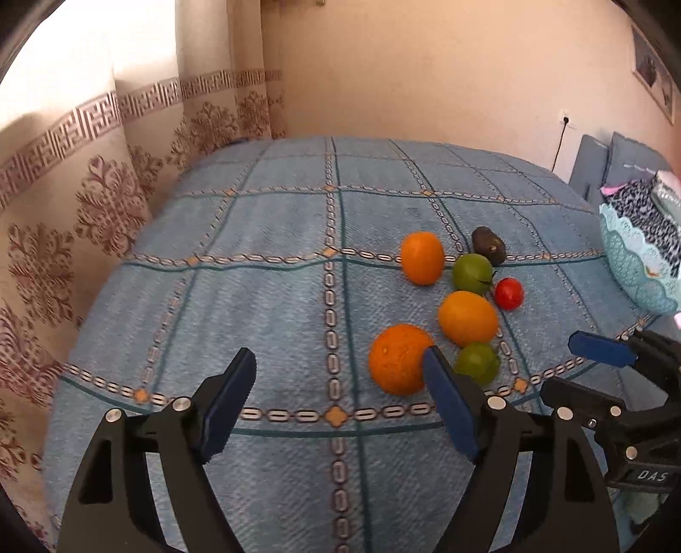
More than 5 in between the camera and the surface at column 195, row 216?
Yep
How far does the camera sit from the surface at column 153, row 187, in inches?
14.1 in
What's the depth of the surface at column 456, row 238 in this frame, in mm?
249 mm
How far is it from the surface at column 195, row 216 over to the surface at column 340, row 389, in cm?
24.7 cm
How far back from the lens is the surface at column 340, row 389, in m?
0.141 m
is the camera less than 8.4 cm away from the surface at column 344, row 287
Nope
